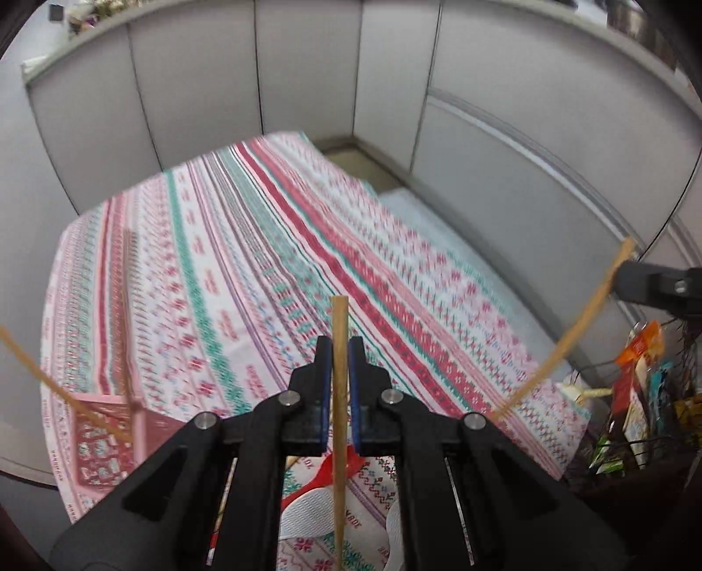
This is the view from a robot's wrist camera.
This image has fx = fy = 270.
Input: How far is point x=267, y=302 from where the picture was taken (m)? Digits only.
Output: 0.266
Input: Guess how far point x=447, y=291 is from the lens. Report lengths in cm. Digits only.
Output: 28.9
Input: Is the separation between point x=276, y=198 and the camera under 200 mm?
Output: Nope
